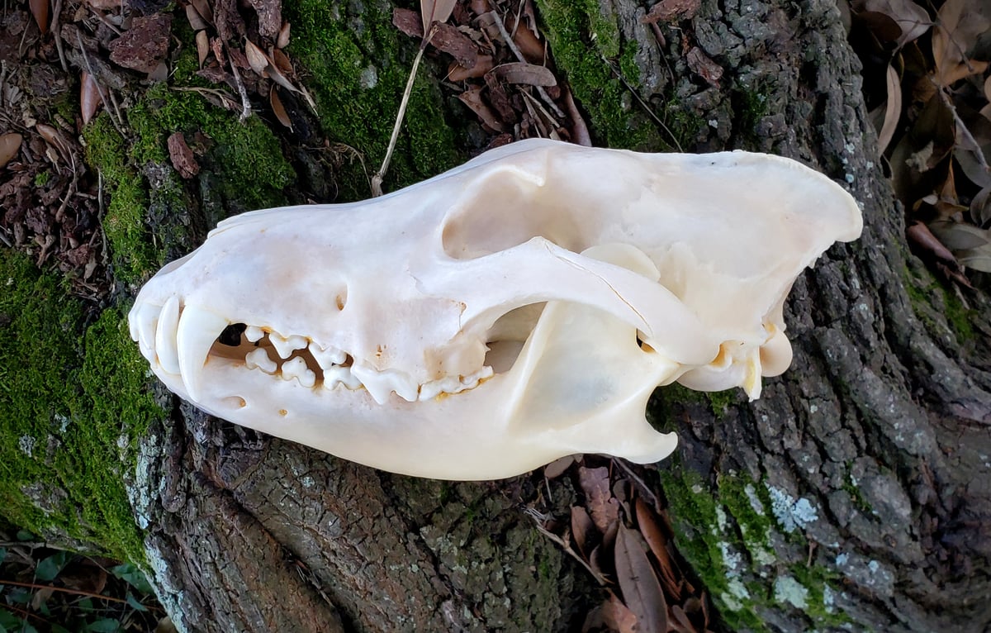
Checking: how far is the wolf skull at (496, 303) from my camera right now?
Close to 11.2 in.

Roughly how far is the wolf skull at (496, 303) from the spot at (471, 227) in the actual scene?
The distance is about 1.4 in.

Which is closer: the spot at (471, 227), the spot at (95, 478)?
That would be the spot at (471, 227).

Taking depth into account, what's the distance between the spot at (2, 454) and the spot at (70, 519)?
It's about 1.8 in.

